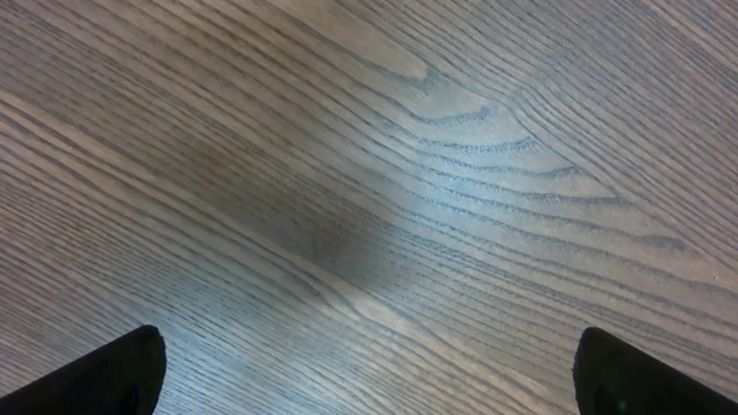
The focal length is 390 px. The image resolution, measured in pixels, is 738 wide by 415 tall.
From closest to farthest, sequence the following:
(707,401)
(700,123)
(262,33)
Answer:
(707,401)
(262,33)
(700,123)

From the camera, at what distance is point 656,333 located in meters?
0.241

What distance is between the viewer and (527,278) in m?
0.229

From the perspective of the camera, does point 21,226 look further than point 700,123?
No

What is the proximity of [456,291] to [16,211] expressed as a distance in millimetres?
240

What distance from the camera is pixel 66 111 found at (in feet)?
0.637

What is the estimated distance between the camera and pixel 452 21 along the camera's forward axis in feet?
0.666

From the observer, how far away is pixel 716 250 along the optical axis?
23.6cm

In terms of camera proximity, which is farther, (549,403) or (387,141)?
(549,403)

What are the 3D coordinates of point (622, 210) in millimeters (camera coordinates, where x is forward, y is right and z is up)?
(227, 147, -2)

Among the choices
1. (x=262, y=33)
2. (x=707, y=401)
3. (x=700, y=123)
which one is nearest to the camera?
(x=707, y=401)

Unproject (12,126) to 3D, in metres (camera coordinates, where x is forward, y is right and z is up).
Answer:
(0.193, -0.179, 0.041)

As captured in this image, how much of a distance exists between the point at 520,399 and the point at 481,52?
20.6cm

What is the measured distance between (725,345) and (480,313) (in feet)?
0.531

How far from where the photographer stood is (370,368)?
0.229 meters

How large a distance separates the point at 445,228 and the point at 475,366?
87 millimetres

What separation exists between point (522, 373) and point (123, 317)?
23.4cm

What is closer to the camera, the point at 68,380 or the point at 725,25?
the point at 68,380

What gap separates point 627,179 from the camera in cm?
22.4

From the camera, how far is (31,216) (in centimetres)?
20.0

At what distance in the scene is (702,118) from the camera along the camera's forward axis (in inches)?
8.75

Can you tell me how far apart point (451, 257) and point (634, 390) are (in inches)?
6.05

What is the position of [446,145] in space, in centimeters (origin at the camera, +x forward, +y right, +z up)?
(21.3, 4.2, 3.4)
